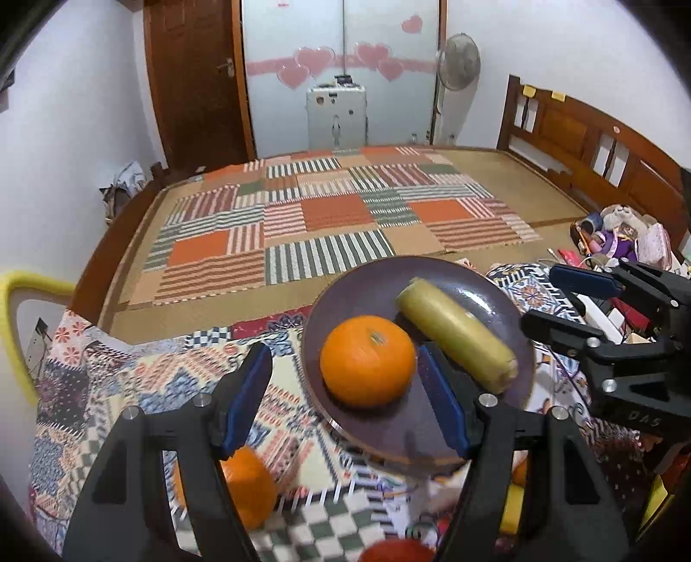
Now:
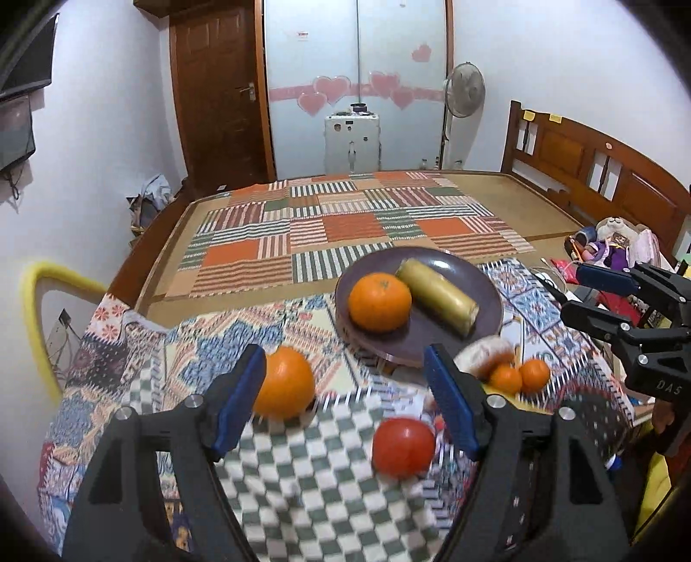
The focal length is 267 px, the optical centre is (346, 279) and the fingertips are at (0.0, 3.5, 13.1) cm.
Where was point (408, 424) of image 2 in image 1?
[406, 549]
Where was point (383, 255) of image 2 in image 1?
[379, 268]
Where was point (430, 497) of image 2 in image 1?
out of view
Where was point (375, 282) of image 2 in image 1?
[364, 333]
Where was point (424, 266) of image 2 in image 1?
[439, 293]
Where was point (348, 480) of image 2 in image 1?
out of view
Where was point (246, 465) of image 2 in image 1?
out of view
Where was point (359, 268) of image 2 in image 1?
[345, 291]
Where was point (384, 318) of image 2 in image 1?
[373, 391]
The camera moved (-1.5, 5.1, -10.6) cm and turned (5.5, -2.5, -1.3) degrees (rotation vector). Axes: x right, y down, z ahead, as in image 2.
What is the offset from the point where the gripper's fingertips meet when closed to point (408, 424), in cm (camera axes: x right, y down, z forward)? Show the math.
In image 1: (406, 549)
Lens distortion: too large to triangulate
Depth ≈ 16.3 cm
Right of the camera ≈ 4.4 cm
Down from the camera ≈ 10.2 cm
Offset = (right, down, depth) − fingertips = (4.4, 10.2, 16.3) − (0.0, 3.5, 13.1) = (4.4, 6.7, 3.2) cm
Between the fingers? no
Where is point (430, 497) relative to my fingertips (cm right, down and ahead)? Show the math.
In image 1: out of view, so can't triangulate
Depth ≈ 14.6 cm
Right of the camera ≈ 6.5 cm
Down from the camera ≈ 16.9 cm
Offset = (right, down, depth) − fingertips = (6.5, 16.9, 14.6) − (0.0, 3.5, 13.1) = (6.5, 13.4, 1.5) cm
Between the fingers? no
